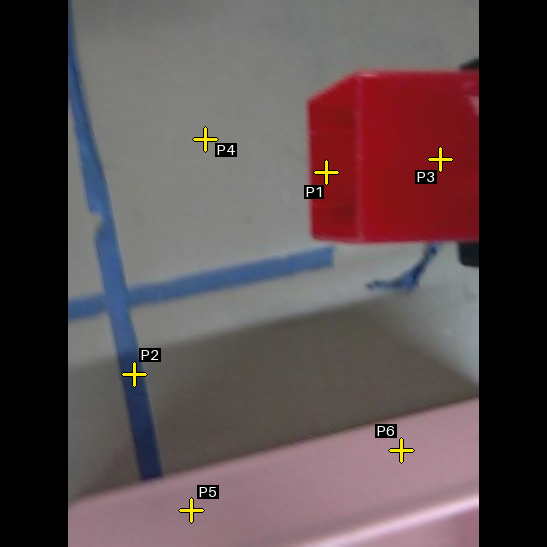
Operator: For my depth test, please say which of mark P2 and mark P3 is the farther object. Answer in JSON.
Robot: {"answer": "mark P2"}
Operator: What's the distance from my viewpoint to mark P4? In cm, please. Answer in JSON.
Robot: {"answer_cm": 30.2}
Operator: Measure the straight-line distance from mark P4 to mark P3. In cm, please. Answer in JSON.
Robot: {"answer_cm": 19.5}
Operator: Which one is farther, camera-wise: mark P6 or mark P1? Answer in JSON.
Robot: {"answer": "mark P6"}
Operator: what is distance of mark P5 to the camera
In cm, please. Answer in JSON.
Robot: {"answer_cm": 27.3}
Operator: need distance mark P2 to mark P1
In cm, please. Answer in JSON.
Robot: {"answer_cm": 19.1}
